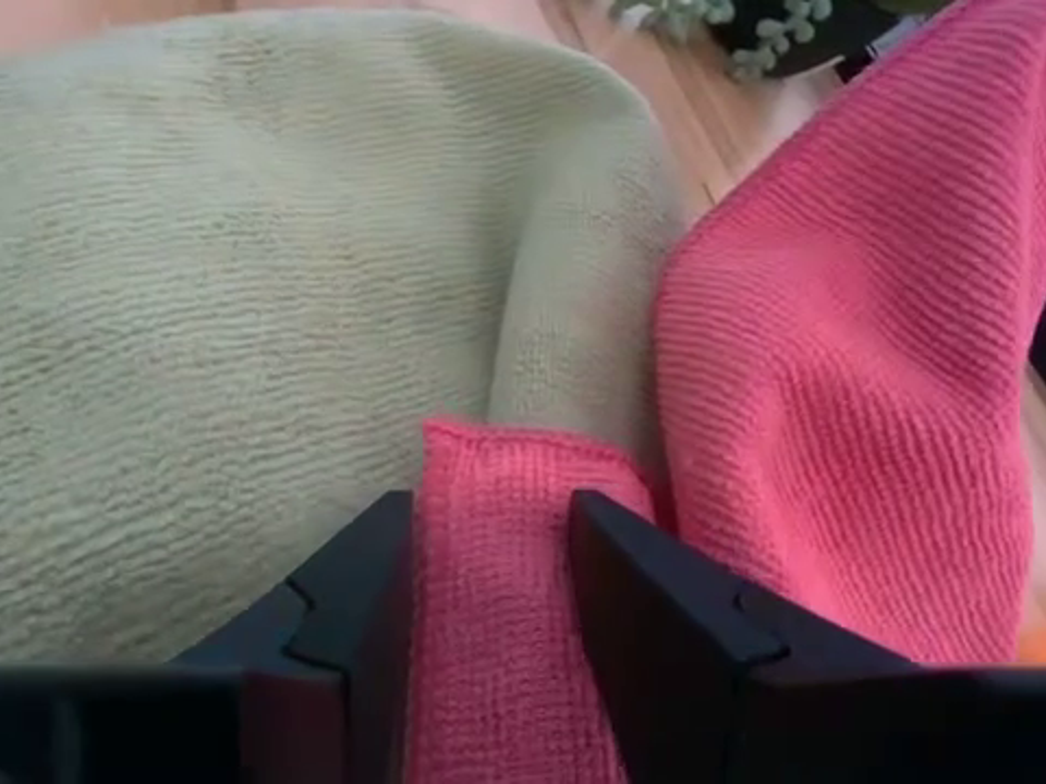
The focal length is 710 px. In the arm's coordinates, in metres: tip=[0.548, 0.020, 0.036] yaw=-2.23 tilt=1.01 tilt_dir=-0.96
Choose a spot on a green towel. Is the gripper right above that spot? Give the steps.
Green towel: pixel (171, 251)
Where the gripper would land: (506, 515)
Gap right in the image ≈ -0.057 m
Gap up in the image ≈ 0.047 m
Image right, in the arm's axes = (cos(yaw), sin(yaw)) = (cos(-2.23), sin(-2.23)) = (-0.612, -0.790)
Image up, in the arm's axes = (-sin(yaw), cos(yaw)) = (0.790, -0.612)
Move = gap right * image right + gap up * image up = -0.057 * (-0.612, -0.790) + 0.047 * (0.790, -0.612) = (0.072, 0.016) m
Target = tip + move = (0.548, 0.020) + (0.072, 0.016) = (0.620, 0.036) m
Length of the move = sqrt(0.072^2 + 0.016^2) = 0.074 m
Lined up (within 0.02 m)? 0.074 >= 0.02, so no
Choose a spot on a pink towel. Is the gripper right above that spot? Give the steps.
Pink towel: pixel (859, 279)
Where the gripper would land: (506, 515)
Gap right in the image ≈ 0.053 m
Gap up in the image ≈ 0.040 m
Image right, in the arm's axes = (cos(yaw), sin(yaw)) = (cos(-2.23), sin(-2.23)) = (-0.612, -0.790)
Image up, in the arm's axes = (-sin(yaw), cos(yaw)) = (0.790, -0.612)
Move = gap right * image right + gap up * image up = 0.053 * (-0.612, -0.790) + 0.040 * (0.790, -0.612) = (-0.001, -0.066) m
Target = tip + move = (0.548, 0.020) + (-0.001, -0.066) = (0.547, -0.046) m
Length of the move = sqrt((-0.001)^2 + (-0.066)^2) = 0.066 m
Lined up (within 0.02 m)? 0.066 >= 0.02, so no
